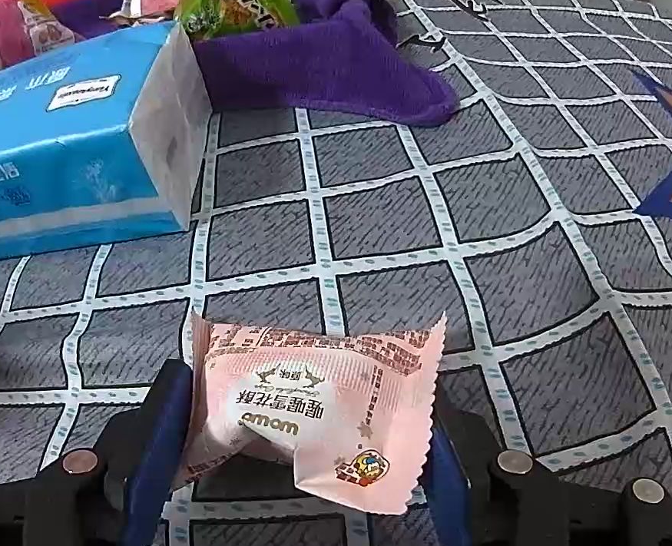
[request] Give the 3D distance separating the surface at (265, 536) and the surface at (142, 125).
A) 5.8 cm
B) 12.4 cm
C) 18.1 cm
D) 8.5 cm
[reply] B) 12.4 cm
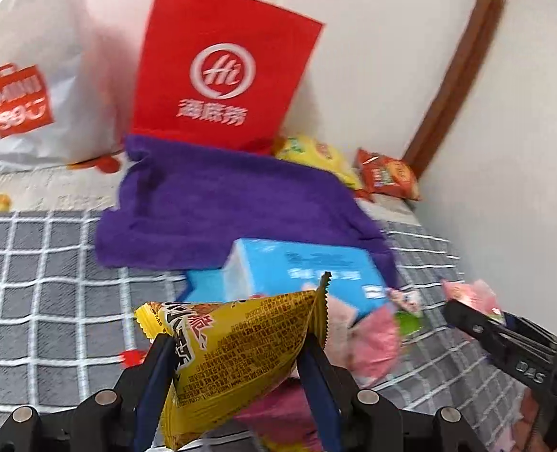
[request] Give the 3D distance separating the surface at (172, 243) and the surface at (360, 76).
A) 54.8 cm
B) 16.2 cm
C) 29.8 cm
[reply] A) 54.8 cm
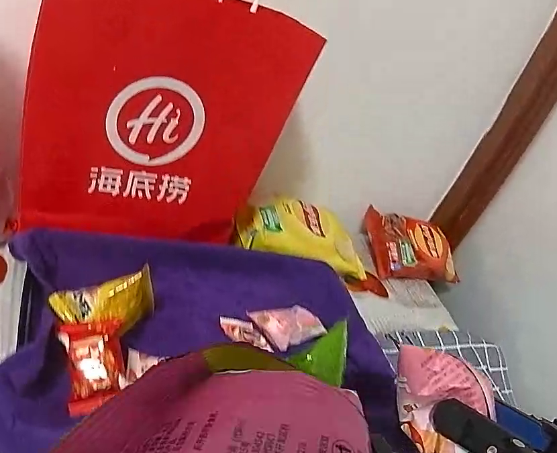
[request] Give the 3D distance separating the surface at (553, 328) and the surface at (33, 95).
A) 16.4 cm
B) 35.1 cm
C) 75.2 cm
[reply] C) 75.2 cm
